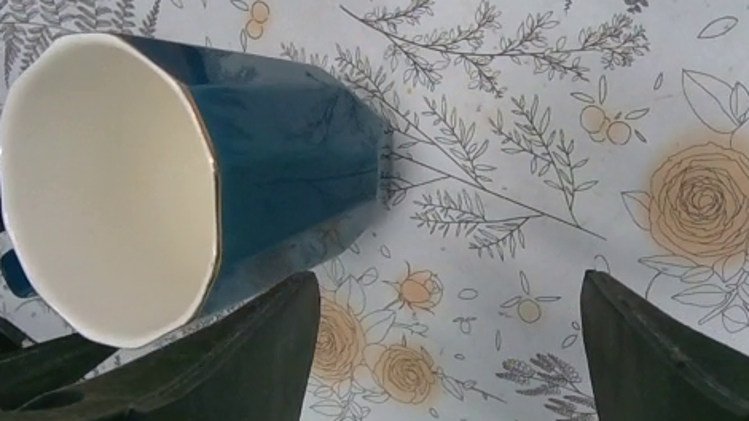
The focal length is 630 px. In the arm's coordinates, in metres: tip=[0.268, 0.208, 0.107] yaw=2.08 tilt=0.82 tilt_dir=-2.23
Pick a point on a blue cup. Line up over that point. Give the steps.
Blue cup: at (176, 174)
Spot straight below the gripper: (549, 226)
Gap right in the image ≈ -0.099 m
Gap up in the image ≈ 0.022 m
Image right, in the arm's axes = (cos(yaw), sin(yaw)) = (cos(2.08), sin(2.08)) = (-0.487, 0.873)
Image up, in the arm's axes = (-sin(yaw), cos(yaw)) = (-0.873, -0.487)
Move = gap right · image right + gap up · image up = -0.099 · (-0.487, 0.873) + 0.022 · (-0.873, -0.487) = (0.029, -0.097) m
Goal = tip + move = (0.268, 0.208) + (0.029, -0.097) = (0.297, 0.111) m
Length of the move = √(0.029² + (-0.097)²) = 0.101 m
Lined up to begin with (within 0.02 m)? 0.101 ≥ 0.02, so no
